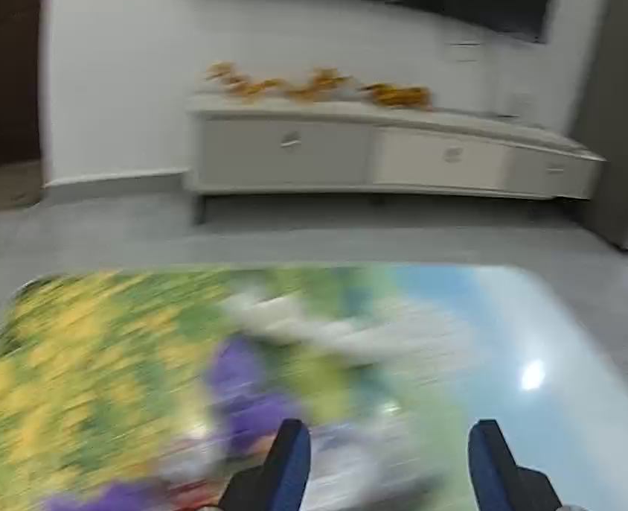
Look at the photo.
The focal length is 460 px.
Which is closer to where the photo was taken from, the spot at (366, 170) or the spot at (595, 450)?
the spot at (595, 450)

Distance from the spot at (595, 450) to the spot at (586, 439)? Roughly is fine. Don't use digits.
thirteen millimetres

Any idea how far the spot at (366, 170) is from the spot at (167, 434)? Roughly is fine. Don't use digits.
one thousand four hundred fifty-seven millimetres

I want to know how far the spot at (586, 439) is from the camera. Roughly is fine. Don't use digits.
two hundred ninety-five millimetres

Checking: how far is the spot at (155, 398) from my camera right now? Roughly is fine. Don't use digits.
three hundred twelve millimetres

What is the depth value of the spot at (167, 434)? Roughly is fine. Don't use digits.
two hundred eighty-six millimetres

